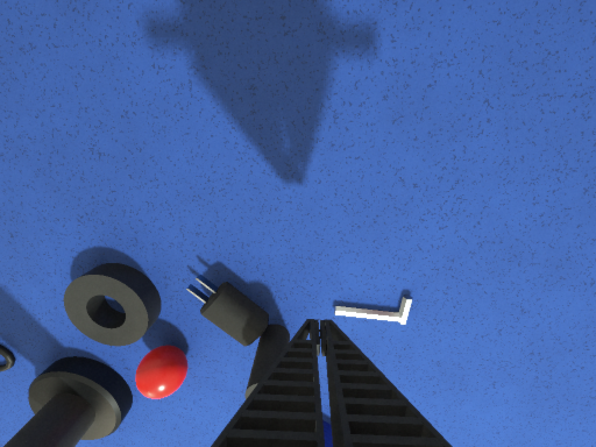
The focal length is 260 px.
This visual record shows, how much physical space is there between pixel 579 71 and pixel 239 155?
21.3 centimetres

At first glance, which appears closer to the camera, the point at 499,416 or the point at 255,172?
the point at 255,172

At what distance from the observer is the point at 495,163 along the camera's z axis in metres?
0.171

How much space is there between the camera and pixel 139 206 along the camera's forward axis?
196 mm

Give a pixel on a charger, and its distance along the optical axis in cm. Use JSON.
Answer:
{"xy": [232, 311], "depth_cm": 19.4}

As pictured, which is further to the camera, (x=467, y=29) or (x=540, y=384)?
(x=540, y=384)

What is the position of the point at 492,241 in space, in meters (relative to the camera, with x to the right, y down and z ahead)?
(0.143, 0.013, 0.189)

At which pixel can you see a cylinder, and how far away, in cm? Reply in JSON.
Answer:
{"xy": [267, 353], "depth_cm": 19.4}

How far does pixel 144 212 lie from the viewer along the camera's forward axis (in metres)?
0.197

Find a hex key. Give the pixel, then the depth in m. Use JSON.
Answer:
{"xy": [378, 313], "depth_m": 0.208}

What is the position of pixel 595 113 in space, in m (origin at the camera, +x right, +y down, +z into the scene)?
(0.183, -0.068, 0.159)

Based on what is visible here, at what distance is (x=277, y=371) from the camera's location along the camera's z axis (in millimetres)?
92

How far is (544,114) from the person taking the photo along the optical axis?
0.527 ft

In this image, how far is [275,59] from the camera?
0.159m

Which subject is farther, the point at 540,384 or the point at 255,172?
the point at 540,384

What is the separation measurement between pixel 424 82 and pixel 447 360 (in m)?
0.224

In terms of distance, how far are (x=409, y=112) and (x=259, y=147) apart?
100 millimetres

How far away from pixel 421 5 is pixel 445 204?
121mm

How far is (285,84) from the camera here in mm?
163

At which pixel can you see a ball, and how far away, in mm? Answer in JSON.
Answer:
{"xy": [161, 371], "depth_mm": 206}

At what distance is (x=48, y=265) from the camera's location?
218mm
